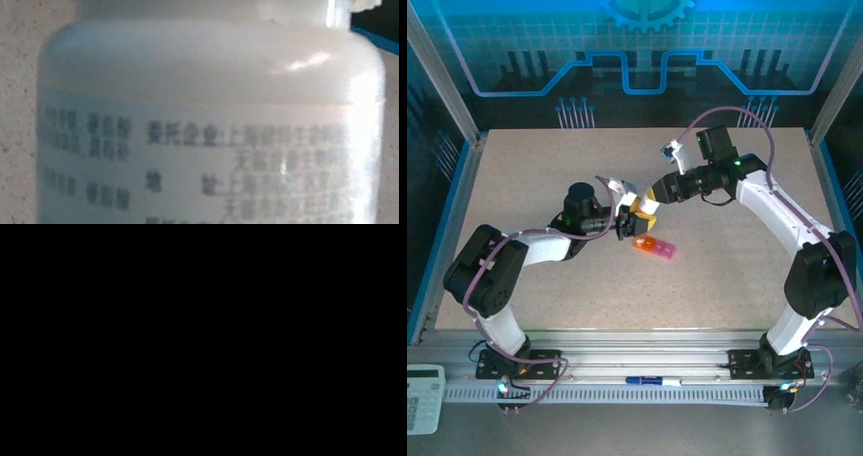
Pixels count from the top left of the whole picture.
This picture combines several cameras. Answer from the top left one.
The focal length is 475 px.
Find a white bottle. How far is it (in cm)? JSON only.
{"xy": [208, 166], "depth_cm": 4.7}
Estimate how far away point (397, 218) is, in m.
0.36
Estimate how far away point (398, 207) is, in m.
0.37
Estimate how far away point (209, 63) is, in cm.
4.7
